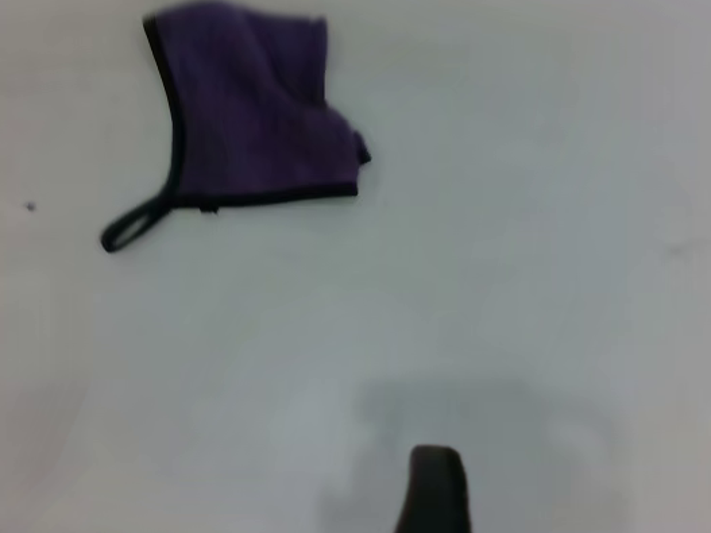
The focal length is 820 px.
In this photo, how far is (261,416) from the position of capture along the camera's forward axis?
17.68 inches

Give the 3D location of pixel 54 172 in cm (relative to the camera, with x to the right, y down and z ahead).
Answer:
(-17.4, -5.5, 47.7)

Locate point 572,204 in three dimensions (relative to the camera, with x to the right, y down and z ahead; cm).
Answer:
(12.7, -3.6, 48.4)

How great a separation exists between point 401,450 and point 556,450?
85mm

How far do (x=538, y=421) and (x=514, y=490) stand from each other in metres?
0.040

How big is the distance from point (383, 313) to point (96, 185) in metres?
0.182

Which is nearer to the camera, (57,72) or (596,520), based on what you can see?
(596,520)

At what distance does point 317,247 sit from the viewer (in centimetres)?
47.2

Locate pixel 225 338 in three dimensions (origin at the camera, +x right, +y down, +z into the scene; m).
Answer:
(-0.073, 0.040, 0.458)

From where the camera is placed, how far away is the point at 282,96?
477mm

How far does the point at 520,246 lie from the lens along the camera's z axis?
1.565 feet

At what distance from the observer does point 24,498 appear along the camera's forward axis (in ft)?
1.429

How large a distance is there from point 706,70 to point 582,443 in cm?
24.0

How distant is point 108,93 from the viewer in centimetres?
49.1

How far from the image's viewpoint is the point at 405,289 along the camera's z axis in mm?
468

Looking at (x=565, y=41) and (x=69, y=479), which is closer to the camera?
(x=69, y=479)

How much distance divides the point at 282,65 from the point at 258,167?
6.4 cm

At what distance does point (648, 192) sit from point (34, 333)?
36.0 centimetres

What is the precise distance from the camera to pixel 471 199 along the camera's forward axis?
483mm

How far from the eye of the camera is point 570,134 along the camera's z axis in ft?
1.624

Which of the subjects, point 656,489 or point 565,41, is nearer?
point 656,489
